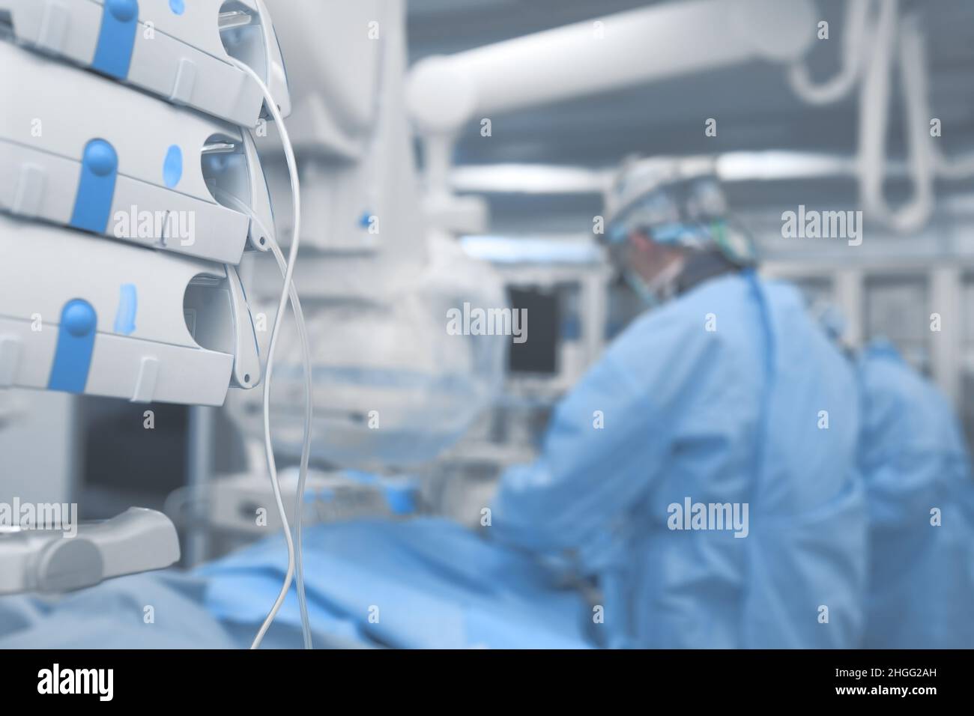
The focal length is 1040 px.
Which is the more distant of the surgical mask and the surgeon seen at (701, 447)?
a: the surgical mask
b: the surgeon
Answer: a: the surgical mask
For the log: distance between the surgical mask seen at (656, 284) and the surgeon seen at (701, 447)?
a: 0.43 meters
b: 0.22 meters
Answer: a: 0.43 meters
